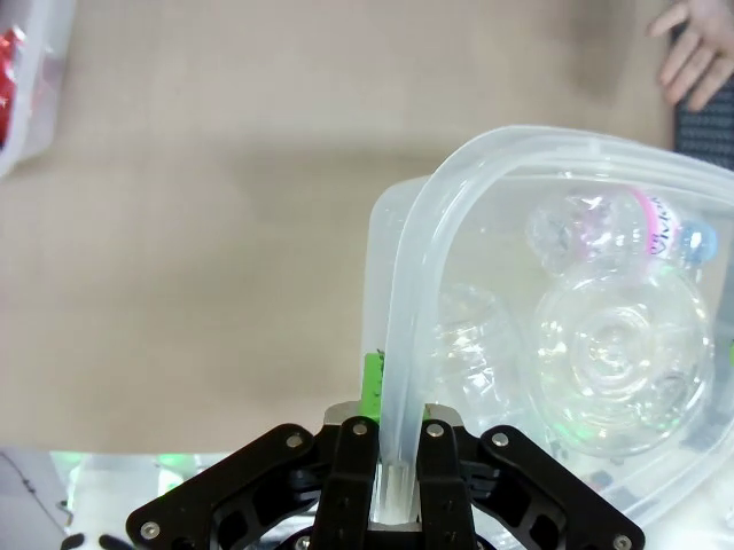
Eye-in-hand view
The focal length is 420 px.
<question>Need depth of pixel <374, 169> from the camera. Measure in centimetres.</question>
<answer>34.8 centimetres.</answer>
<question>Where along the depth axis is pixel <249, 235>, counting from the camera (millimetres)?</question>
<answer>335 millimetres.</answer>
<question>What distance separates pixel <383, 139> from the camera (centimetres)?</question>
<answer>34.2 centimetres.</answer>
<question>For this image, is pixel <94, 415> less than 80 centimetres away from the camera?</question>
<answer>Yes.</answer>
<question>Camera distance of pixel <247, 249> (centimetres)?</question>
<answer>33.8 centimetres.</answer>
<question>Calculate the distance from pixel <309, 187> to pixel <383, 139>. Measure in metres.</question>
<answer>0.076 metres.</answer>
